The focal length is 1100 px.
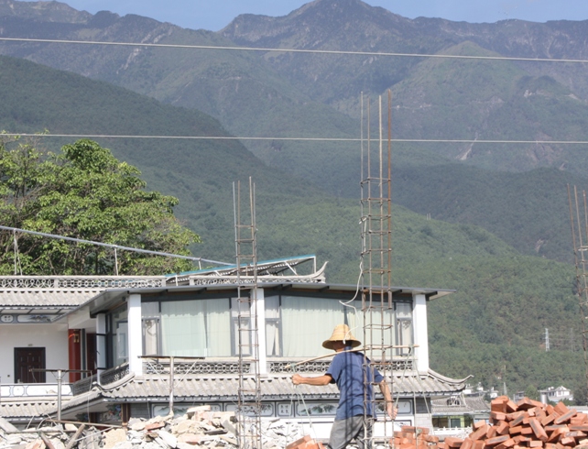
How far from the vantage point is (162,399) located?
80.1ft

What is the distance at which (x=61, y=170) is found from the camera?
139ft

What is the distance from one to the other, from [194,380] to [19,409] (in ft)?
18.7

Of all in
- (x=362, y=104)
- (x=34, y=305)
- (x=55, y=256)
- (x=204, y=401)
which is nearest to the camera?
(x=362, y=104)

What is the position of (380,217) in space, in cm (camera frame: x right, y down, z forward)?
(128, -10, 1627)

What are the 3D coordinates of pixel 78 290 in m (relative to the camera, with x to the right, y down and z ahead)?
(-6.05, 1.86, 30.71)

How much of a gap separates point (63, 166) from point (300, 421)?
69.6ft

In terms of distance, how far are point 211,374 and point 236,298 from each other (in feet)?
6.20

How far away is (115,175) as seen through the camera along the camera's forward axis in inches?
1674

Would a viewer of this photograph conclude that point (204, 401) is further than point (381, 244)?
Yes

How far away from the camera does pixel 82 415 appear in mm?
27446

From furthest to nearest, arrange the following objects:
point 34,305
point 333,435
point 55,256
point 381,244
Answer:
point 55,256, point 34,305, point 381,244, point 333,435

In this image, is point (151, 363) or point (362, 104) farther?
point (151, 363)

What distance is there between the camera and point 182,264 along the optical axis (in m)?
42.2

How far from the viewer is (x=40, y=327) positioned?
3107cm

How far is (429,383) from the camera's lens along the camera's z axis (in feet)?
87.8

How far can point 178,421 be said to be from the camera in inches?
798

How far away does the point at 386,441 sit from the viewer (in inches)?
601

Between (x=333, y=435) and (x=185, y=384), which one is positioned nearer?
(x=333, y=435)

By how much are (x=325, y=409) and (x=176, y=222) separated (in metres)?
19.1

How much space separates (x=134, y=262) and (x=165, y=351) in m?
15.5

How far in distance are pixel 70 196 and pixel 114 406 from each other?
1668cm

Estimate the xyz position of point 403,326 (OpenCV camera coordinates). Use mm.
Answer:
(2740, 2557, 27445)
